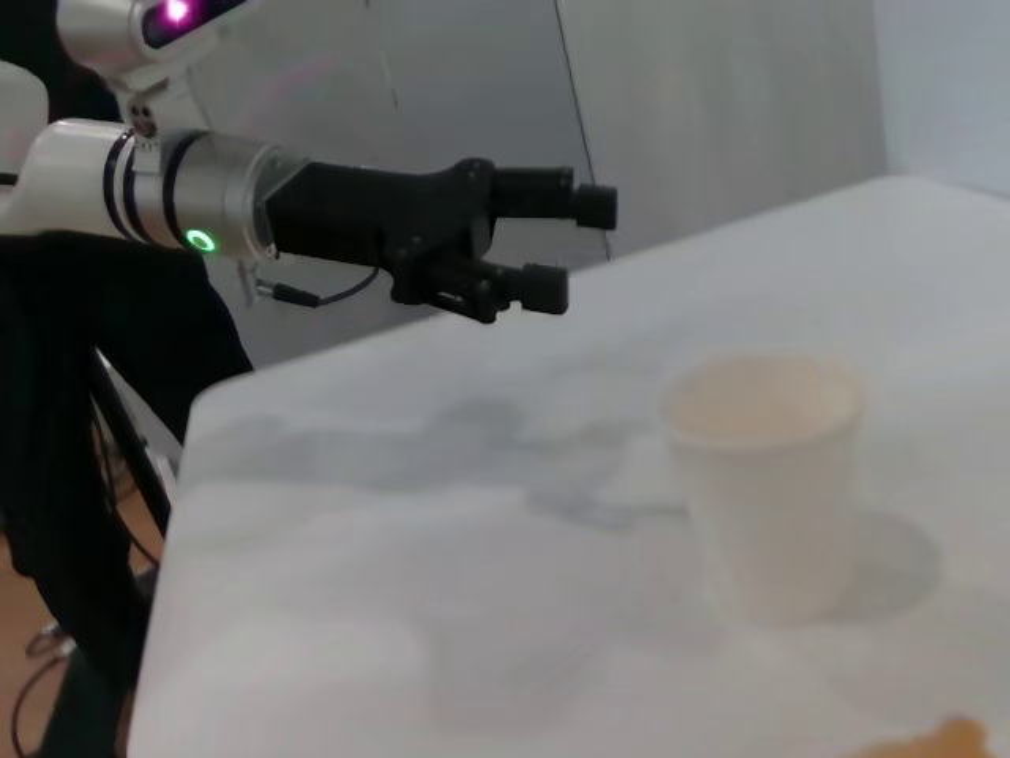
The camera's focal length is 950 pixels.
The white cup located at (x=759, y=425) is approximately six centimetres in width.
The overall length of the white cup located at (x=759, y=425) works out to ten centimetres.
From where the picture was taken, the white cup located at (x=759, y=425) is about thirty-eight centimetres away.
